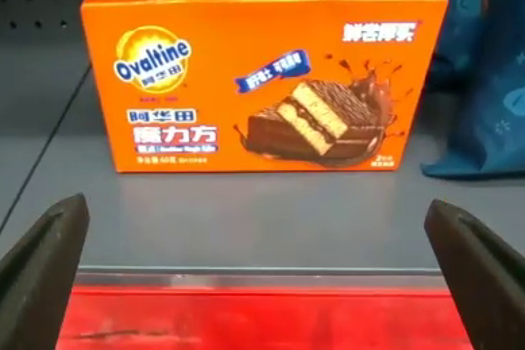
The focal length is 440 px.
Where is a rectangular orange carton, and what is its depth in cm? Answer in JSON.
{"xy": [262, 73], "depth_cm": 23.8}
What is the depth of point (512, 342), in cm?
8.6
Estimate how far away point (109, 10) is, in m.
0.214
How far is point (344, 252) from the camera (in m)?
0.228
